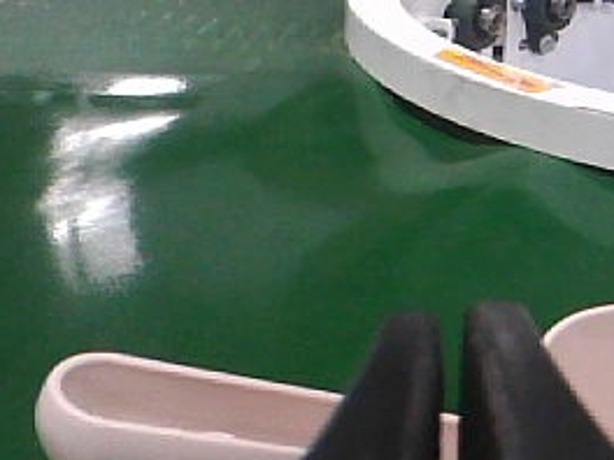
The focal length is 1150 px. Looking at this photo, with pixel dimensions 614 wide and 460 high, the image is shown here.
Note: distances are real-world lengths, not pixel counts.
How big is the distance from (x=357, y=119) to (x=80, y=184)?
0.176 metres

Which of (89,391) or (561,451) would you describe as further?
(89,391)

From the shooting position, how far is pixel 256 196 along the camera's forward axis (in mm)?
597

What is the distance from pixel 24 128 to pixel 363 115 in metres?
0.196

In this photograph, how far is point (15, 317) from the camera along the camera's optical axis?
489mm

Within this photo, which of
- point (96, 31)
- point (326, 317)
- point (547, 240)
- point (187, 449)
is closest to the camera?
point (187, 449)

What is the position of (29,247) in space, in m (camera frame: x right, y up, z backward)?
(-0.125, -0.007, -0.546)

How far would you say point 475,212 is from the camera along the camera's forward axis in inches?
22.85

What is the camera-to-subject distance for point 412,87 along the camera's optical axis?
70.3 cm

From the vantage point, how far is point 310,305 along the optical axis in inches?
19.62

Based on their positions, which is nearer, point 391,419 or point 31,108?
point 391,419

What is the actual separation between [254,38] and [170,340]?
0.419 metres

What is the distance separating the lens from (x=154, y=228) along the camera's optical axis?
0.565 m

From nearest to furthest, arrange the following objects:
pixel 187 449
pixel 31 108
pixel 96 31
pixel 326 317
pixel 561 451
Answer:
pixel 561 451 → pixel 187 449 → pixel 326 317 → pixel 31 108 → pixel 96 31

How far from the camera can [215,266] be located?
1.742 ft

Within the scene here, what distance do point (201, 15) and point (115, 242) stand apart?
0.394 m

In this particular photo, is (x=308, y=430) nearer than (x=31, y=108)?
Yes

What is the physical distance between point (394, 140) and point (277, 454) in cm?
40.2

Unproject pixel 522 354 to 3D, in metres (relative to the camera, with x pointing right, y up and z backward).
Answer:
(0.019, -0.011, -0.104)

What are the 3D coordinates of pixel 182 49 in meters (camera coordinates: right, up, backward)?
(-0.088, 0.127, -0.817)

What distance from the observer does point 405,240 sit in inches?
21.79

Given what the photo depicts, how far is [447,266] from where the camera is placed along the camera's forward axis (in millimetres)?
531

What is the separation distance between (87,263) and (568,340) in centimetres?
24.1
